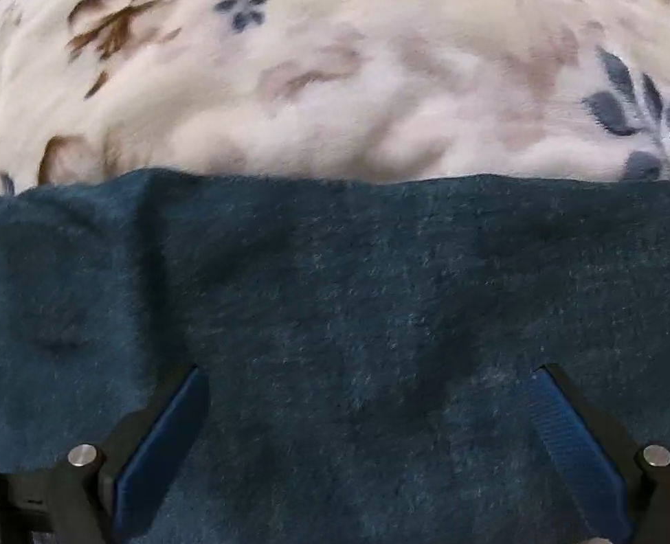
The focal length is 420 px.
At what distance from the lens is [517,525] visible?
122 millimetres

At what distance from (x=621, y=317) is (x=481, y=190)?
0.222ft

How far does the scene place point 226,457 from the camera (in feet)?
0.425

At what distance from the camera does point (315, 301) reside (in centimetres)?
12.7

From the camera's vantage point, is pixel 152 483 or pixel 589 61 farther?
pixel 589 61

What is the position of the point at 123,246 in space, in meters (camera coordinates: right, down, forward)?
(-0.071, -0.007, 0.128)

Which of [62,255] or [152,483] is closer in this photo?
[152,483]

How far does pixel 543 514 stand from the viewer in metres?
0.121

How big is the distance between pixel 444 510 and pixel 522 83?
15.5cm

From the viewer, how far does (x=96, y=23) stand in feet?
0.486

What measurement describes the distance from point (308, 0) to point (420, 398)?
0.151 meters

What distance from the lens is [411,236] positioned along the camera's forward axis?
4.96 inches

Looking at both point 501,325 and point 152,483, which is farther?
point 501,325

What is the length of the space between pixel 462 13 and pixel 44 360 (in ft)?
0.695

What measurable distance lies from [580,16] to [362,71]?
101 mm

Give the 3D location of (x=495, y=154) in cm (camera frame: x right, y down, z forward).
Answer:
(5.4, -4.0, 13.1)

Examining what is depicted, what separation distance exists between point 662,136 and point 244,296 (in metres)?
0.171

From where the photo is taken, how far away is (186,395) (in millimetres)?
95

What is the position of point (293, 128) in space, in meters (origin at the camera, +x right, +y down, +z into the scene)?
(-0.015, -0.049, 0.138)

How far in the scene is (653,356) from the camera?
0.119 m

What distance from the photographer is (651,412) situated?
0.119 m
